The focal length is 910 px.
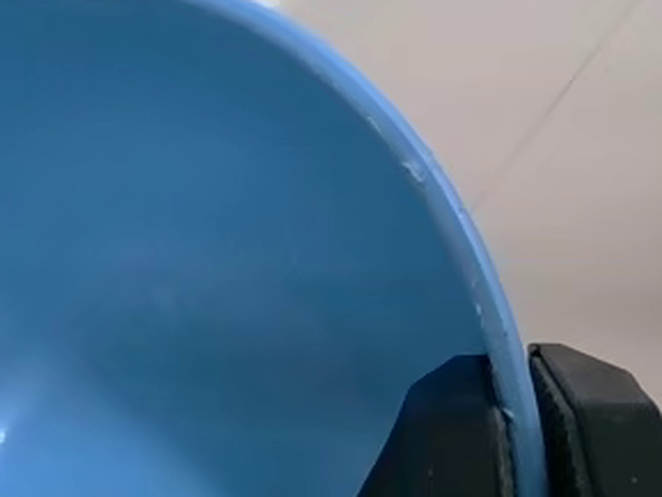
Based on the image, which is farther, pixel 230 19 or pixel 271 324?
pixel 271 324

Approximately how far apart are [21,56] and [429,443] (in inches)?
2.71

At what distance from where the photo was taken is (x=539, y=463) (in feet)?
0.244

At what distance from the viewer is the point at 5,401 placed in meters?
0.144

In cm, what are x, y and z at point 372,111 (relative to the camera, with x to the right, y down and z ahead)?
(0.4, -1.3, 8.6)

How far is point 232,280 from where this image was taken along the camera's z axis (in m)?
0.128

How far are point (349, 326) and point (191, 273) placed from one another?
1.04 inches

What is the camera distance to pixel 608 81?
17.80 inches

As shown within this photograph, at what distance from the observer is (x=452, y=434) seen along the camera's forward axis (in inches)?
2.82

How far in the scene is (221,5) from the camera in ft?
0.300

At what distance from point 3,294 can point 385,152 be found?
77 millimetres

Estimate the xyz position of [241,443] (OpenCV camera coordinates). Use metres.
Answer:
(-0.012, 0.028, 0.130)

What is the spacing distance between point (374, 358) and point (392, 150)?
0.039 meters

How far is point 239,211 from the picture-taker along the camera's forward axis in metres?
0.122

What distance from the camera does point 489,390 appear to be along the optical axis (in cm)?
7.8

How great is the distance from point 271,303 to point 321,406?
16 millimetres

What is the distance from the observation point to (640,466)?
2.64 inches

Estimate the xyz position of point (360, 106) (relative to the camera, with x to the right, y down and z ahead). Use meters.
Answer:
(0.003, -0.013, 0.087)
